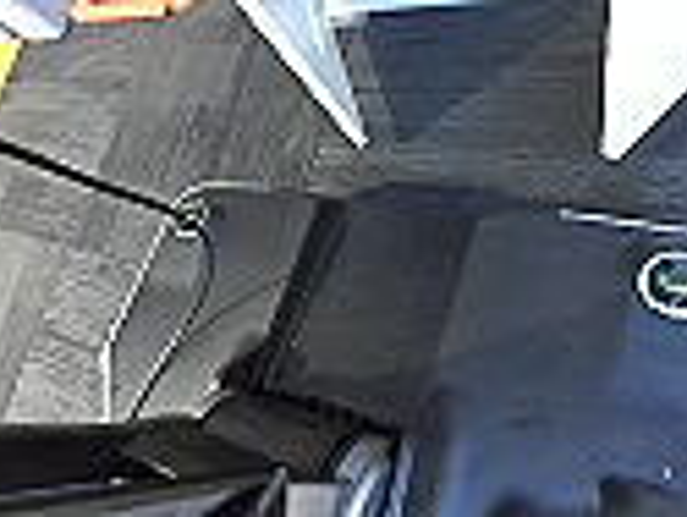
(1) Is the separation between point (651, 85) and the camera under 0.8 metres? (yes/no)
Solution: yes
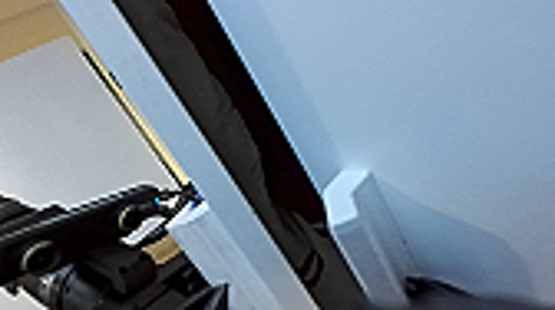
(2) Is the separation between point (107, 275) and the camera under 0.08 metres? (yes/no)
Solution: no
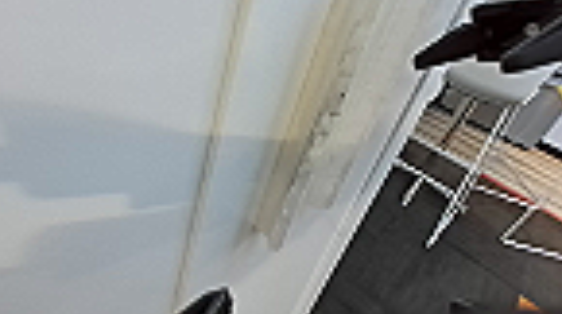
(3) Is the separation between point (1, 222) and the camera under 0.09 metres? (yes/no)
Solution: no
